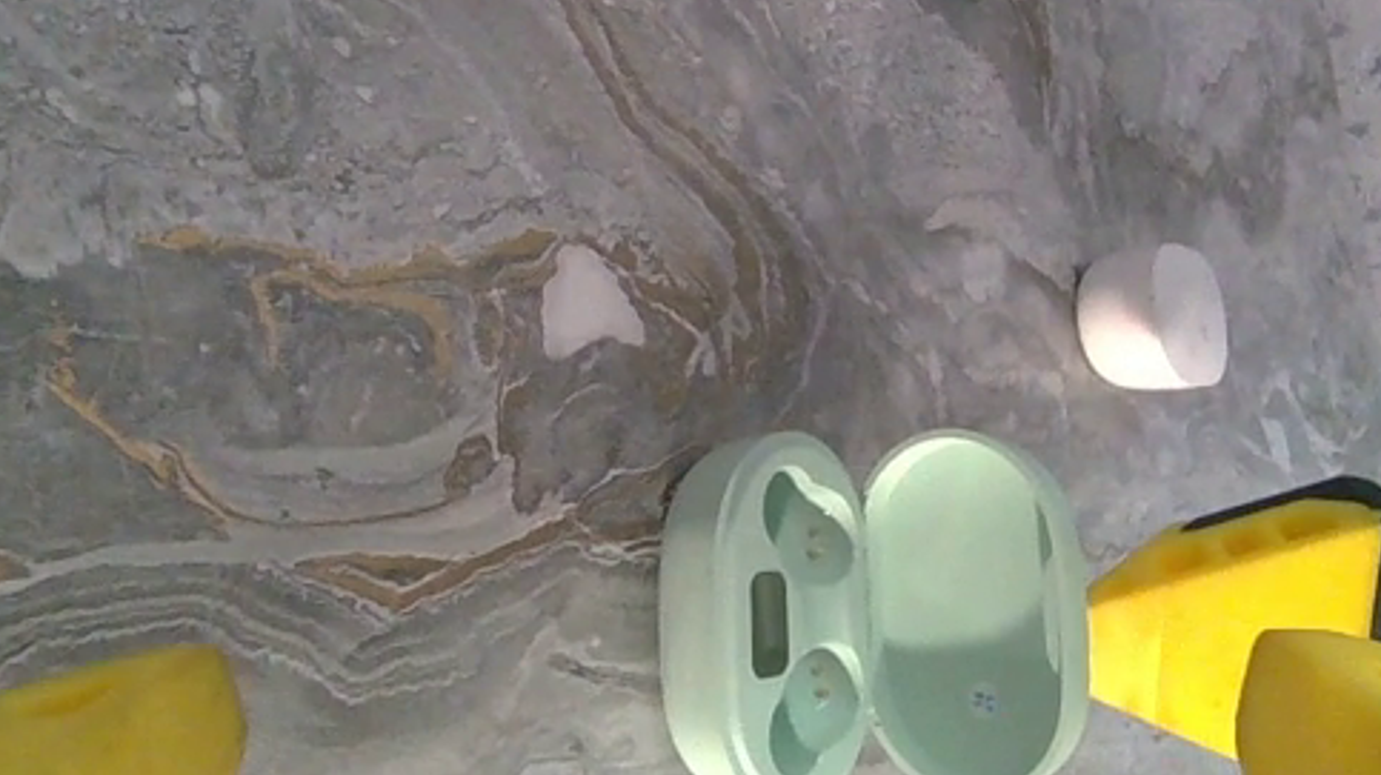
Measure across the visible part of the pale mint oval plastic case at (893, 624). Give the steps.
Physical size ≈ 6.7 cm
Endpoints: (661, 624), (1085, 624)
Size in pixels = 1085 - 661 = 424 px
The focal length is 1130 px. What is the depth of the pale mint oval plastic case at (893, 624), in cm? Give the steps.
Depth = focal length × physical size / size in pixels = 1130 × 6.7 / 424 = 17.9 cm
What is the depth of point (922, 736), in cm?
18.3
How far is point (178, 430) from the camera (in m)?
0.13
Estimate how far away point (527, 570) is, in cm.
16.3
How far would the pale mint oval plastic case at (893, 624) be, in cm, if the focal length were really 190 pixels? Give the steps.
Depth = focal length × physical size / size in pixels = 190 × 6.7 / 424 = 3.0 cm
